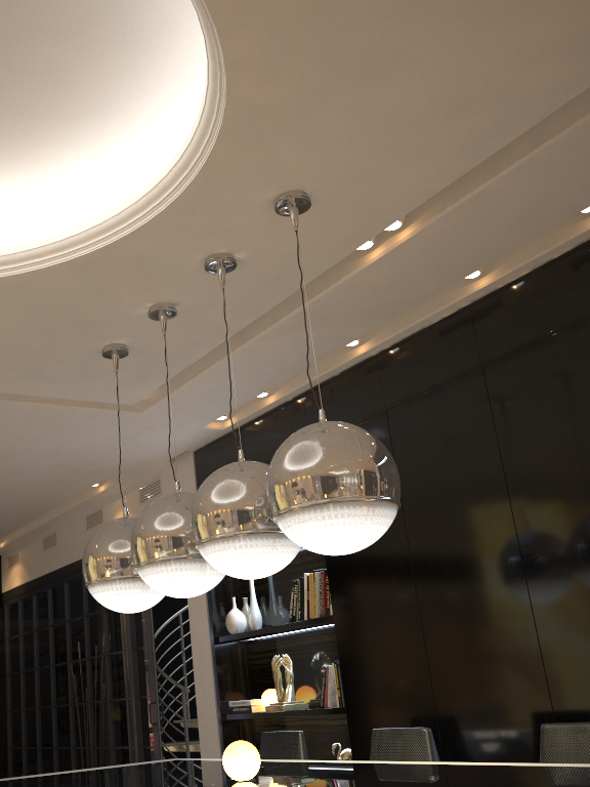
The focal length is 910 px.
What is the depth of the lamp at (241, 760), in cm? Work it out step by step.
Endpoints: (241, 739), (241, 781)
True size: about 13.7 cm
Apparent size = 781 - 739 = 42 px
Depth = focal length * true size / apparent size = 910 * 13.7 / 42 = 296.8 cm
